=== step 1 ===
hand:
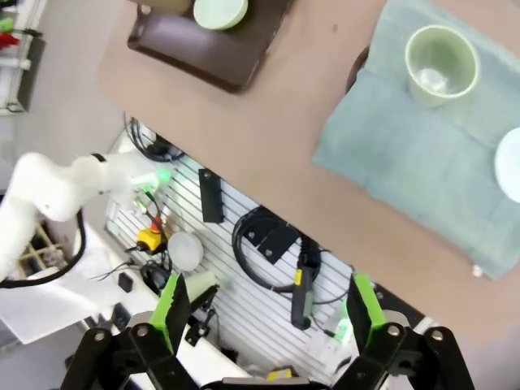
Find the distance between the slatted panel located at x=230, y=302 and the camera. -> 82.9 cm
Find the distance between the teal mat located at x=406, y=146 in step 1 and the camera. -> 42.8 cm
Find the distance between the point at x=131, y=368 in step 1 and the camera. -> 9.0 cm
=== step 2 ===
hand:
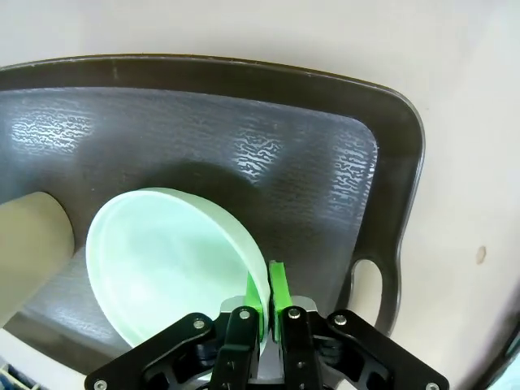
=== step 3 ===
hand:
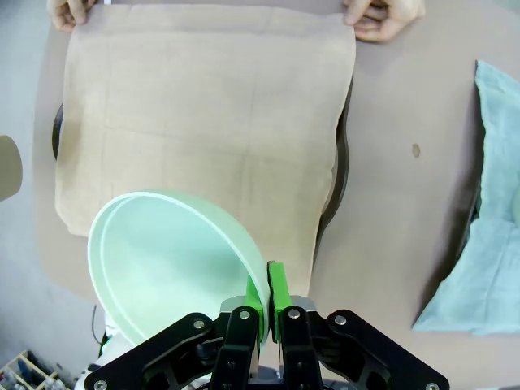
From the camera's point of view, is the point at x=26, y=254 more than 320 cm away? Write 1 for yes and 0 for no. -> 0
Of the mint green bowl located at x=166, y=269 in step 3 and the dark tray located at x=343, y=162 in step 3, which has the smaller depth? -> The mint green bowl
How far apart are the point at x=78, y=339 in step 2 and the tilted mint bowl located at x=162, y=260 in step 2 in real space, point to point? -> 19.1 cm
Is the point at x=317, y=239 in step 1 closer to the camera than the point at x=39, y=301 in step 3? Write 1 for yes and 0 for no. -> 1
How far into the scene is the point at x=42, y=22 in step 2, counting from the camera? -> 15.8 cm
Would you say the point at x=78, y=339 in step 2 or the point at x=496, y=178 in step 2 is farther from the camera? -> The point at x=78, y=339 in step 2
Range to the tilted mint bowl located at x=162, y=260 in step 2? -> 16.3 cm
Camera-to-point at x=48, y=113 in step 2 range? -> 17.8 cm
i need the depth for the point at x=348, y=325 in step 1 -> 64.6 cm
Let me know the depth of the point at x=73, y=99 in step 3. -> 35.8 cm
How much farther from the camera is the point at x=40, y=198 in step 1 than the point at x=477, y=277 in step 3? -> 17.6 cm
